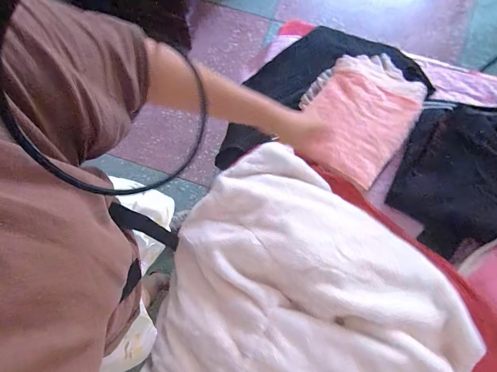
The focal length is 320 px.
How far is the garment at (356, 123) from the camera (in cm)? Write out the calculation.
Endpoints: (393, 63), (319, 164)
Real size ≈ 32.6 cm
Size in pixels = √((393 - 319)² + (164 - 63)²) = 125 px
Depth = focal length · real size / size in pixels = 320 · 32.6 / 125 = 83.5 cm
